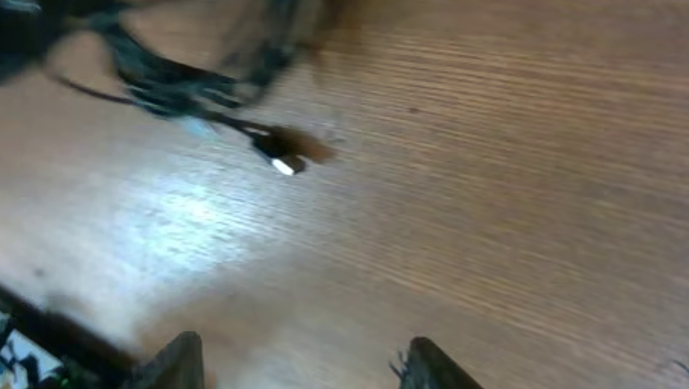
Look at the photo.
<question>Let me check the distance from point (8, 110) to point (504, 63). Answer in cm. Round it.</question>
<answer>around 39cm</answer>
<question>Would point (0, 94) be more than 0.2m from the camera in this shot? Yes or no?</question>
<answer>yes</answer>
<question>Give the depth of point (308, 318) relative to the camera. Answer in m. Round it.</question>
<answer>around 0.28m</answer>
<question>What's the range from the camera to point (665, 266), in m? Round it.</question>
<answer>around 0.19m</answer>
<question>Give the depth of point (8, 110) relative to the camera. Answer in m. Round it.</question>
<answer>around 0.39m</answer>
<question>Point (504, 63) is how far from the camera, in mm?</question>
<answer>around 198mm</answer>
